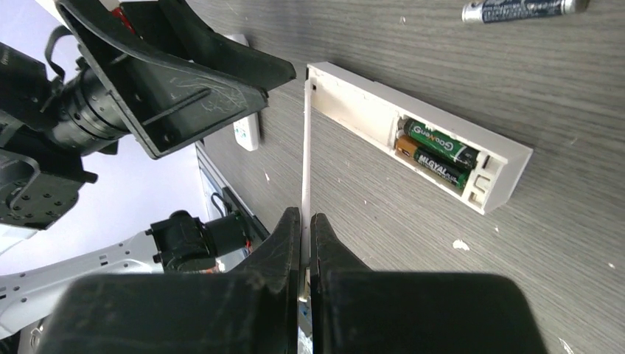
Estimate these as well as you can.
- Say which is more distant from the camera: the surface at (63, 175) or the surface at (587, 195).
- The surface at (63, 175) is the farther one.
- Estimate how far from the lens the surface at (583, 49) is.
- Maybe 114mm.
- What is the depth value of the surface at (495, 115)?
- It's roughly 147mm from the lens.
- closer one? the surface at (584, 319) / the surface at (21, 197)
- The surface at (584, 319), it seems.
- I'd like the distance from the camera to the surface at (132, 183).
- The depth is 730mm.
